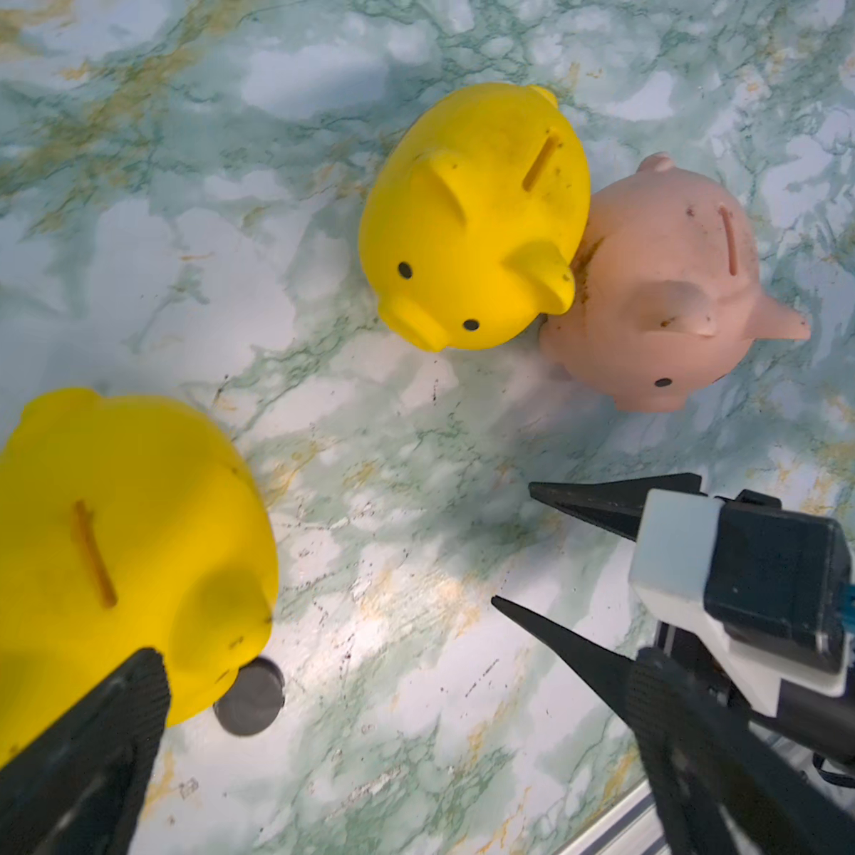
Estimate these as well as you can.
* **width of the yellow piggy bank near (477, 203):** 9.7 cm
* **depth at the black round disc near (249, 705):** 24.5 cm
